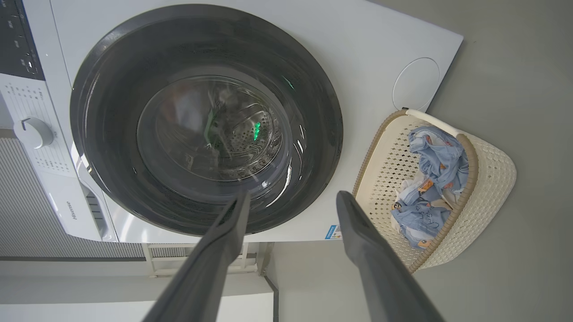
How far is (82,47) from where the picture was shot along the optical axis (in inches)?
12.22

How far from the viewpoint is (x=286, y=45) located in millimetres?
317

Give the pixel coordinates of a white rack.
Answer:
(168, 259)

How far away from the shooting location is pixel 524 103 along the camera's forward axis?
12.59 inches

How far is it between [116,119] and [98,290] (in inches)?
59.07

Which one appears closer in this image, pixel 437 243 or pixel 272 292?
pixel 437 243

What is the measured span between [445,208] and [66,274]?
2097mm

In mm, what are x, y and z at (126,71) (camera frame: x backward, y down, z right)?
(-307, -128, -225)

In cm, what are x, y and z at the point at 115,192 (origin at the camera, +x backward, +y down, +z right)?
(-41.9, 6.1, -32.6)

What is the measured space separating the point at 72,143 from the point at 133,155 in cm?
10.5

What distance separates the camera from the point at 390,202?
533 millimetres

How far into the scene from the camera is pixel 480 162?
0.940 ft

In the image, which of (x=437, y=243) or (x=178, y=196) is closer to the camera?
(x=437, y=243)

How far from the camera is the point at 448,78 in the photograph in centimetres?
44.7

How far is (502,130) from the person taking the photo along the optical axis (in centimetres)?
34.9

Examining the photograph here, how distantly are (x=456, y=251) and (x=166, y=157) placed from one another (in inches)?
22.06

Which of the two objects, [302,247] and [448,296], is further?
[302,247]

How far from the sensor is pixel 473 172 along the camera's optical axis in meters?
0.274
